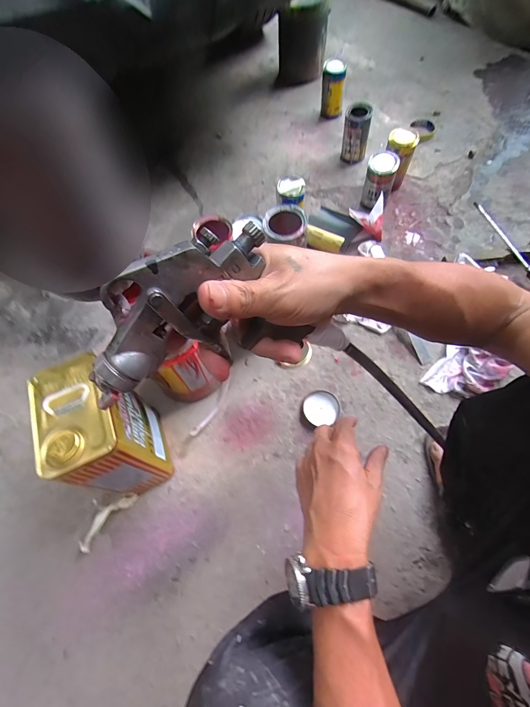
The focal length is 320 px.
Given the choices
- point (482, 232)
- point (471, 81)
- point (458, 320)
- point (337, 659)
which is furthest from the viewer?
point (471, 81)

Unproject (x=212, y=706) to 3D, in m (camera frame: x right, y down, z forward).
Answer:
(-0.041, 0.273, 0.251)

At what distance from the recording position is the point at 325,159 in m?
0.943

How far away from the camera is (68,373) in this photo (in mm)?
484

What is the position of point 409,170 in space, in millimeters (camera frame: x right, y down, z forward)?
(408, -518, 917)

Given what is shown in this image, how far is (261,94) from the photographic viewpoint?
1.072 m

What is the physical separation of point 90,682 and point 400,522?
589 millimetres

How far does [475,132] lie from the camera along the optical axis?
0.938 metres

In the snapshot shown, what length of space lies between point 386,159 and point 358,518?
0.802 metres

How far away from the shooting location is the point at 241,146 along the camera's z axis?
98.5cm

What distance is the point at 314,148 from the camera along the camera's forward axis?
3.165ft

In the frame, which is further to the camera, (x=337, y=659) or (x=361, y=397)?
(x=361, y=397)

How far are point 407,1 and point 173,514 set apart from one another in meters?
1.714

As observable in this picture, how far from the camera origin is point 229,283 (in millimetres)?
202

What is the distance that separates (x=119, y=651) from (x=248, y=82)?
151.8cm

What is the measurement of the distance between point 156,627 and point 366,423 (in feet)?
1.723

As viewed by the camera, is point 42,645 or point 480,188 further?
point 480,188

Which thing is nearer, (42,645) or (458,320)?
(458,320)

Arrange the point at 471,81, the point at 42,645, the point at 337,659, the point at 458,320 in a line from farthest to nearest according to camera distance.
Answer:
the point at 471,81
the point at 42,645
the point at 458,320
the point at 337,659

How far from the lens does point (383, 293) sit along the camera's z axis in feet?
0.881

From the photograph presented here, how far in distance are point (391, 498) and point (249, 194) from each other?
85.5 centimetres

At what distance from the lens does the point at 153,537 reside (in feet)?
1.989

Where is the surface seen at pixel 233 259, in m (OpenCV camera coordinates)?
(-0.020, -0.059, 0.203)
